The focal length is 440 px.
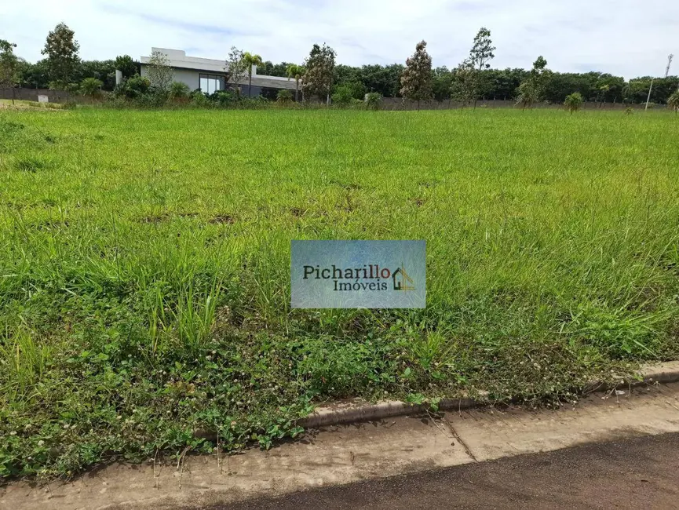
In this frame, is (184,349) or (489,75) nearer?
(184,349)

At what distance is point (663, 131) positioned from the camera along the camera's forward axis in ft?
45.1

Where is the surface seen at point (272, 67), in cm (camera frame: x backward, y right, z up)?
(-6950, -1060, 2988)

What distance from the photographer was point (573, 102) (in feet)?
92.2

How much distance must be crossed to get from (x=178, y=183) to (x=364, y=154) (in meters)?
4.32

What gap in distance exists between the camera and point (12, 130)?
9.38 meters

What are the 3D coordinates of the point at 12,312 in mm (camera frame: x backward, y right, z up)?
(-2734, -2042, -361)

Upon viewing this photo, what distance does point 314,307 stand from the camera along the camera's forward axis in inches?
114

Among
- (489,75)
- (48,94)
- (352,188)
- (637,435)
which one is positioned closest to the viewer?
(637,435)

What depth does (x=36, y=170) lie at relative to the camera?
666cm

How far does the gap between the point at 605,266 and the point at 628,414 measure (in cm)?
155

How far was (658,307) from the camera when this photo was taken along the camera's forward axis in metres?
3.37

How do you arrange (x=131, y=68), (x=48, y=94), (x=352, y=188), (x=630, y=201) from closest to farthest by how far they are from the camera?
1. (x=630, y=201)
2. (x=352, y=188)
3. (x=48, y=94)
4. (x=131, y=68)

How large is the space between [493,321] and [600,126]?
15.2m

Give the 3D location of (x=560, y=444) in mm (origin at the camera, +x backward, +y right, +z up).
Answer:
(-2273, 1147, -986)

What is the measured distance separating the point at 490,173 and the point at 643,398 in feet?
18.7

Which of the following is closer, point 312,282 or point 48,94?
point 312,282

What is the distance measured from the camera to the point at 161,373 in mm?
2414

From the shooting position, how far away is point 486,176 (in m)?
7.48

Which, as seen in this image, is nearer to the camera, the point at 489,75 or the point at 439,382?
the point at 439,382

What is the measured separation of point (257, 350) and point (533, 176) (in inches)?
251

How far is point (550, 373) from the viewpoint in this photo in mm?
2652

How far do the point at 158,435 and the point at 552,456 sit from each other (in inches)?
76.2
